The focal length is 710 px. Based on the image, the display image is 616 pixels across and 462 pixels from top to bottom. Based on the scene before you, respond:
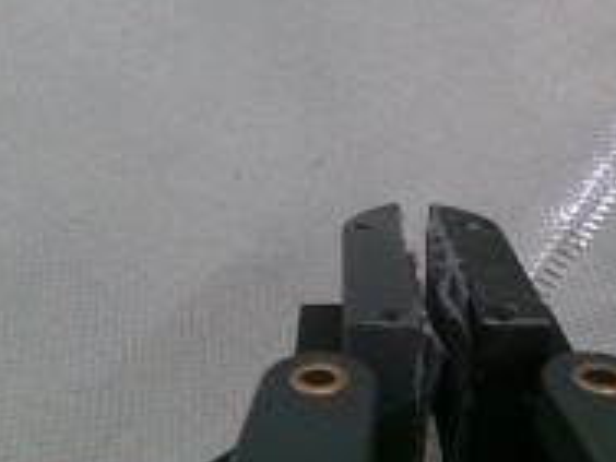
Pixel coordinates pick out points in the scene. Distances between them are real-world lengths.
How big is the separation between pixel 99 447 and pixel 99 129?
0.082 meters

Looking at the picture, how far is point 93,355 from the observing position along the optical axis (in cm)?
14.1

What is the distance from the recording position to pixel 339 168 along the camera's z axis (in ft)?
0.554

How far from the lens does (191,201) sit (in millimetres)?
166

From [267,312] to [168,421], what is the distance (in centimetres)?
2.9

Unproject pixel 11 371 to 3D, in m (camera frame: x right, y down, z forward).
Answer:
(-0.057, 0.027, 0.139)

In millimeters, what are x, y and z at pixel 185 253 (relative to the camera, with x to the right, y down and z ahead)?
(-27, 5, 158)

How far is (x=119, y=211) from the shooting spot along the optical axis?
0.166 meters

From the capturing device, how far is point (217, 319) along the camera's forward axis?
14.6 cm

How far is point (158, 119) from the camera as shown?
7.04 inches

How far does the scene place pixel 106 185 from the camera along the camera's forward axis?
0.169 m

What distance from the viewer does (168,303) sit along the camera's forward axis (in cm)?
15.0

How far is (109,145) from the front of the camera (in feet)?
0.574

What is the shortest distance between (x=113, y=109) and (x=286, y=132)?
0.144 ft

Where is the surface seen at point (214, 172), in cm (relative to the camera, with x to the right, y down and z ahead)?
(-2.2, -1.4, 17.0)
